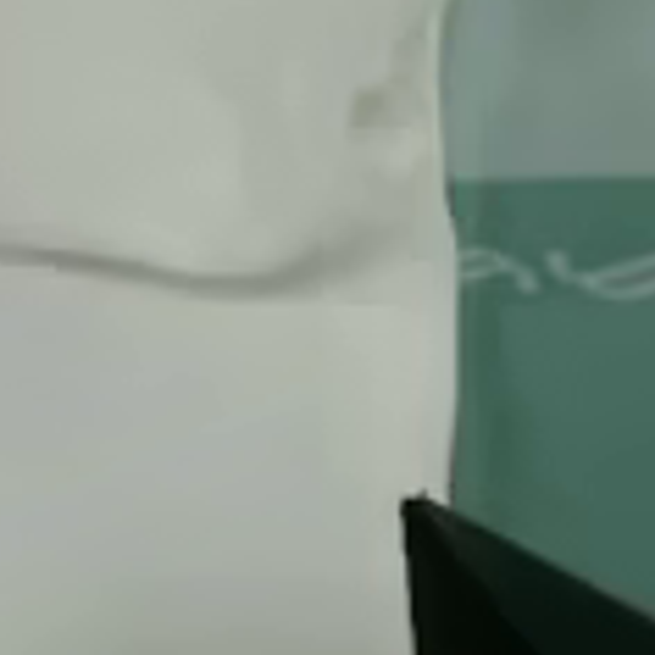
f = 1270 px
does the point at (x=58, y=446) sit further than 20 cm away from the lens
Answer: Yes.
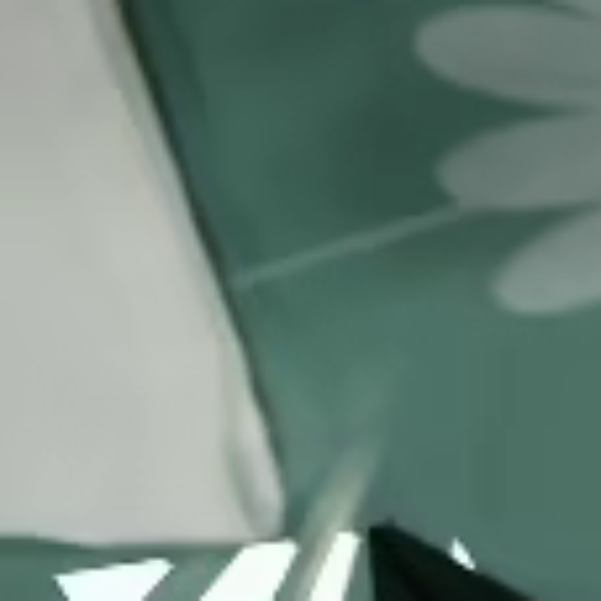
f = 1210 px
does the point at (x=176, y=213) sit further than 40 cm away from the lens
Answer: No.
